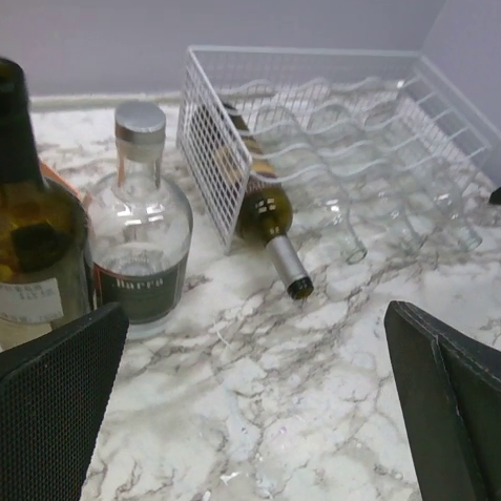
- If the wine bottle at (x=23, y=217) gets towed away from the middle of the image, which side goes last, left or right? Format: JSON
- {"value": "right"}
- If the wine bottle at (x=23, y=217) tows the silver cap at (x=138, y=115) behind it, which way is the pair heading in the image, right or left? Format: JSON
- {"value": "left"}
